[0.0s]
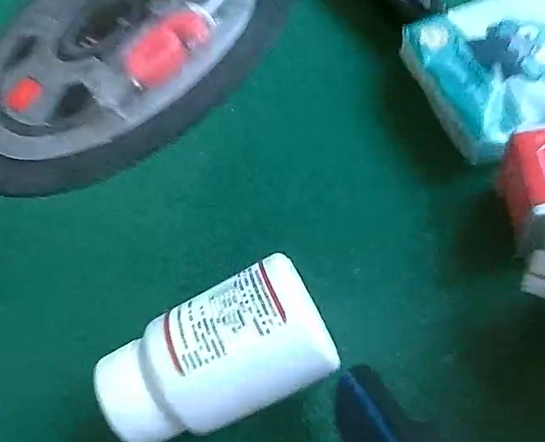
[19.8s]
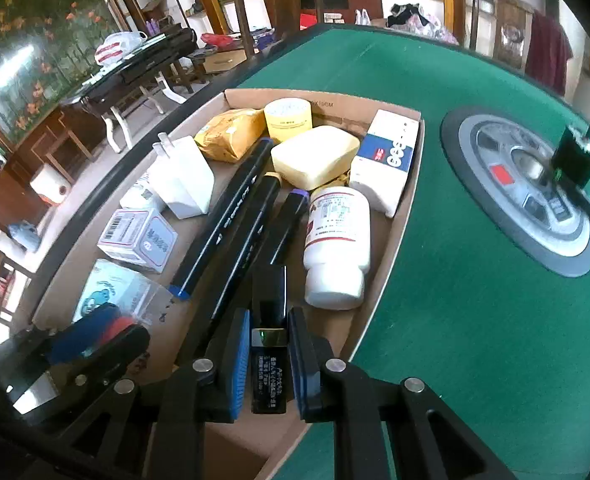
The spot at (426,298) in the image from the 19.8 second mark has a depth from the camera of 5.1 inches.
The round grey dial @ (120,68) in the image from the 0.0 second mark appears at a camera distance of 9.3 inches.
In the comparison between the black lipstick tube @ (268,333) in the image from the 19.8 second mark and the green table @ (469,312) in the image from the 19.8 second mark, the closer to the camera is the black lipstick tube.
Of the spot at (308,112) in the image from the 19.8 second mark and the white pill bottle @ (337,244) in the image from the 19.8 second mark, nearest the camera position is the white pill bottle @ (337,244) in the image from the 19.8 second mark.
